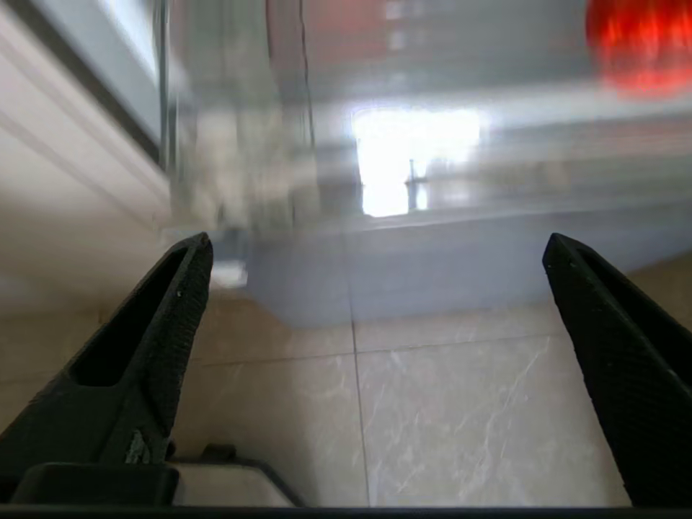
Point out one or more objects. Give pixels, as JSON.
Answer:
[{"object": "drawer", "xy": [311, 145]}]

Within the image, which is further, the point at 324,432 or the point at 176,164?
the point at 324,432

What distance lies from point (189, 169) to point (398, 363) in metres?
0.825

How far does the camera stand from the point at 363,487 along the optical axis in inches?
41.01

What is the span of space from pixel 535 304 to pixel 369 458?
1.768 ft

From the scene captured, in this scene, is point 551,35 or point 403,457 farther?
point 403,457

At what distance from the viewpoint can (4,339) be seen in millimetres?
1105

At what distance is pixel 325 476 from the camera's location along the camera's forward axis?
1.052 metres

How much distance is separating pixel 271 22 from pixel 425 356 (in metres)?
0.926

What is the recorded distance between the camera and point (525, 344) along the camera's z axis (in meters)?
1.110

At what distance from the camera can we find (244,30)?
0.960 ft

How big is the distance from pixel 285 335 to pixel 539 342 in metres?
0.610

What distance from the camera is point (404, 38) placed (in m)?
0.320

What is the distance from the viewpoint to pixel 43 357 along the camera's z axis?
3.662ft

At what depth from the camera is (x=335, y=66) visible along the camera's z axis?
32.8 centimetres

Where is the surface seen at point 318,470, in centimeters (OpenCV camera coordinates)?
(-6.6, 48.3, 105.6)

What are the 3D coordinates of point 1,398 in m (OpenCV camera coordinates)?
(-0.853, 0.345, 1.123)

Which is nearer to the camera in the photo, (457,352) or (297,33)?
(297,33)
